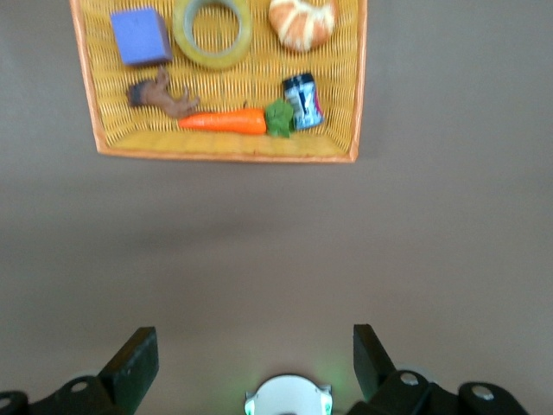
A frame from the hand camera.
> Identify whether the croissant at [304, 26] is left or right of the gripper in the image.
right
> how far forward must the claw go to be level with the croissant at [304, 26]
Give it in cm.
34.3
